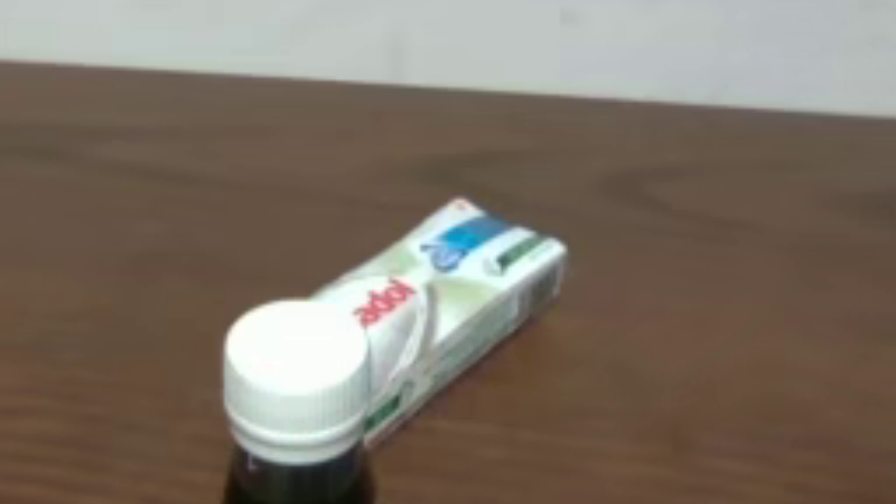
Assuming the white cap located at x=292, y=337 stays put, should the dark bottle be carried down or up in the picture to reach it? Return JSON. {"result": "up"}
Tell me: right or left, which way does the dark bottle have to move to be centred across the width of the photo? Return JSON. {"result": "right"}
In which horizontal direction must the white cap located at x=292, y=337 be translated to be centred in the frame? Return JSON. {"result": "right"}
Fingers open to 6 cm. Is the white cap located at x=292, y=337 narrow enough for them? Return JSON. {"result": true}
